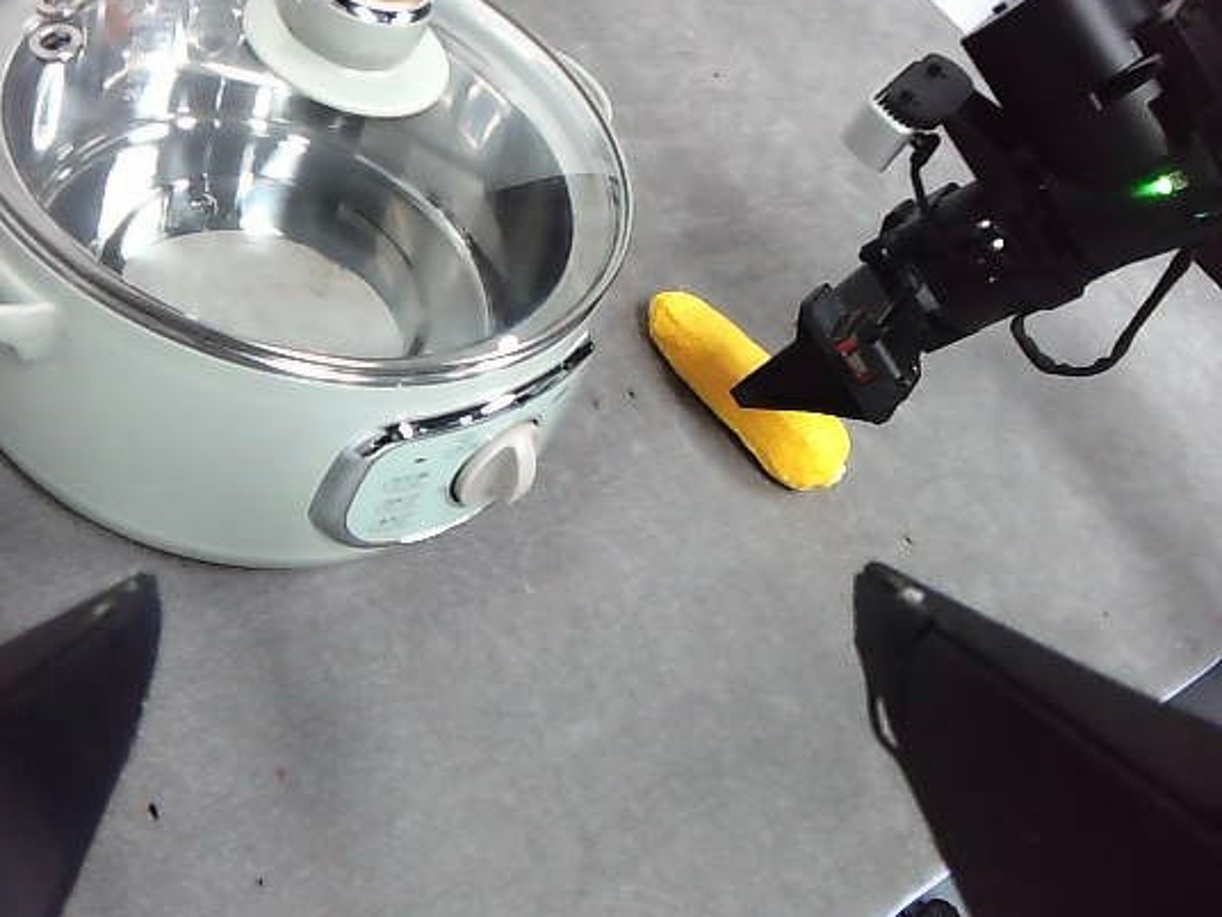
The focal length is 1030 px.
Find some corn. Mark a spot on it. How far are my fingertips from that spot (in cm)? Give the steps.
Where the fingertips would meet: at (509, 603), depth ≈ 13.3 cm
Corn: at (803, 448), depth ≈ 51.5 cm
Ahead = object depth - fingertip depth = 51.5 - 13.3 = 38.2 cm
Right of the fingertips ≈ 14.6 cm
Down from the fingertips ≈ 0.0 cm
Straight-line distance = √(ahead² + right² + down²) = √(38.2² + 14.6² + 0.0²) = 40.9 cm
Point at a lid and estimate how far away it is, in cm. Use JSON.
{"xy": [256, 124], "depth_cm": 45.2}
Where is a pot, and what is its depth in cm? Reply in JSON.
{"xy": [281, 215], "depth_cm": 49.2}
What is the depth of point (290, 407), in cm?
30.7
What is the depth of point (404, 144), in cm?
46.6
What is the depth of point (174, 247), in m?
0.474
